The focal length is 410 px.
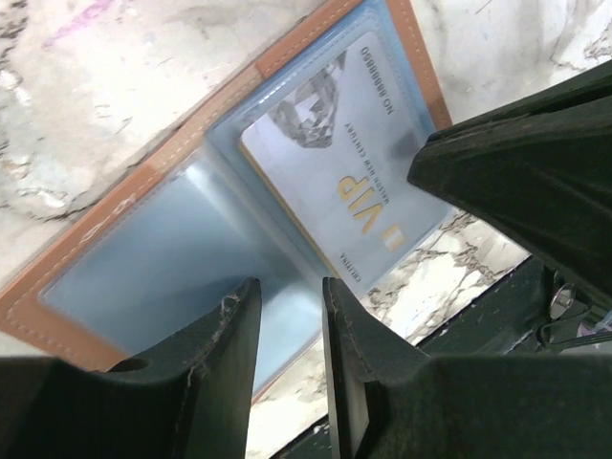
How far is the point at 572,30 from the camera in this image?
20.8 centimetres

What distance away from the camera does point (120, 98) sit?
0.112 metres

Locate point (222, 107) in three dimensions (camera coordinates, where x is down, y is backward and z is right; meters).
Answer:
(-0.037, -0.127, -0.025)

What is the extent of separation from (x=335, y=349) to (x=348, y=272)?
0.235 ft

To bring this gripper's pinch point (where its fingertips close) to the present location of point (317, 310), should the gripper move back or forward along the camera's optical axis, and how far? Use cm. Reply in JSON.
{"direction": "forward", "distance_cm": 2.6}

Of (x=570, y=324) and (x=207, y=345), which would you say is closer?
(x=207, y=345)

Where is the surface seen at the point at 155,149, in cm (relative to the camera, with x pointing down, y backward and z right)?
(-2.3, -12.1, -4.4)

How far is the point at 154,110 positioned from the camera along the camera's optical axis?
0.385ft

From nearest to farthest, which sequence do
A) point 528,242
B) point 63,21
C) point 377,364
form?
point 377,364 < point 63,21 < point 528,242

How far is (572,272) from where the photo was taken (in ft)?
0.383

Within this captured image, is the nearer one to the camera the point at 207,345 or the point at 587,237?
the point at 207,345

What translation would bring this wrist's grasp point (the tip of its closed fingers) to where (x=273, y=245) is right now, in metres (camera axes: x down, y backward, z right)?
(-0.015, -0.002, -0.007)

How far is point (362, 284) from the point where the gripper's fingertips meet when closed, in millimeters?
39

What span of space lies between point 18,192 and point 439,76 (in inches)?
6.04

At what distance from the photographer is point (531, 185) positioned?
0.374ft

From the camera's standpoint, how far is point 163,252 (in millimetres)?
131

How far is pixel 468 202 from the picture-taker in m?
0.130

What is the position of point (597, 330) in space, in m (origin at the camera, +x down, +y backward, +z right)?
(0.085, -0.338, 0.244)

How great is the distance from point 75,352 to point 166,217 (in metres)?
0.050

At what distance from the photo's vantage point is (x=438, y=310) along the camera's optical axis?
0.756ft

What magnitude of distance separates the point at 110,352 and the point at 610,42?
29.4 cm

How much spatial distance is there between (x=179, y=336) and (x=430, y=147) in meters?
0.094

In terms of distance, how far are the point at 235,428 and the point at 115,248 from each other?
0.063 m

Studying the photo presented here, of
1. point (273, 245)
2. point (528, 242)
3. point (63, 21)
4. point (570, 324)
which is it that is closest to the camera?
point (63, 21)

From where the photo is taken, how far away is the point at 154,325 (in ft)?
0.449

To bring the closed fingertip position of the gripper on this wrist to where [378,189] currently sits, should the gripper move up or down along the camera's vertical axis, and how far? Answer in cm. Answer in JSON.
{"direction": "up", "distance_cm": 3.6}
